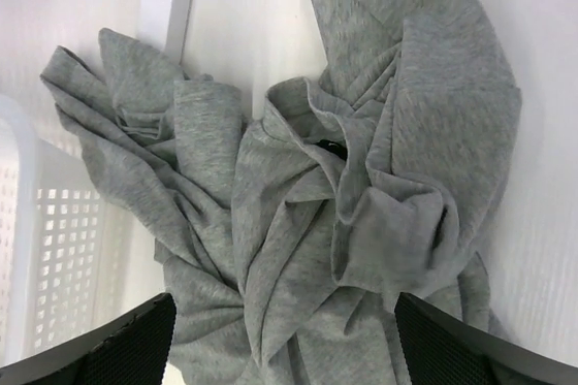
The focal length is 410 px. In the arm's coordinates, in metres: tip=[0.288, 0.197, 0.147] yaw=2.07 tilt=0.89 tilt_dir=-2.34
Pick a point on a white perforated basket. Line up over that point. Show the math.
White perforated basket: pixel (30, 213)
Where the gripper would land: (334, 281)
Gap right in the picture ~ -0.168 m
Gap up in the picture ~ 0.039 m
Picture right, in the arm's axes = (cos(yaw), sin(yaw)) = (cos(2.07), sin(2.07)) = (-0.479, 0.878)
Picture up, in the arm's axes = (-sin(yaw), cos(yaw)) = (-0.878, -0.479)
Move = gap right * picture right + gap up * picture up = -0.168 * (-0.479, 0.878) + 0.039 * (-0.878, -0.479) = (0.046, -0.166) m
Goal = tip + move = (0.288, 0.197) + (0.046, -0.166) = (0.334, 0.031) m
Distance to move = sqrt(0.046**2 + (-0.166)**2) = 0.172 m
Lined up before the move (within 0.02 m)? 0.172 >= 0.02, so no
